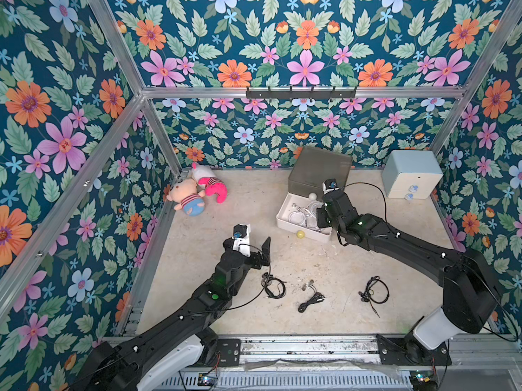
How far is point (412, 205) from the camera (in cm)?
109.8
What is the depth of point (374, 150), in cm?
118.6
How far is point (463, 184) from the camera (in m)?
0.991
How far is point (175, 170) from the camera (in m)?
1.243
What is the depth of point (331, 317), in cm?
81.8
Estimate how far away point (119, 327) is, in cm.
84.9
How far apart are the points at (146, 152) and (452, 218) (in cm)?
127.8
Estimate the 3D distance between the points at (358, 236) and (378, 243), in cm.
5.2
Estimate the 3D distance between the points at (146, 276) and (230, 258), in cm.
49.5
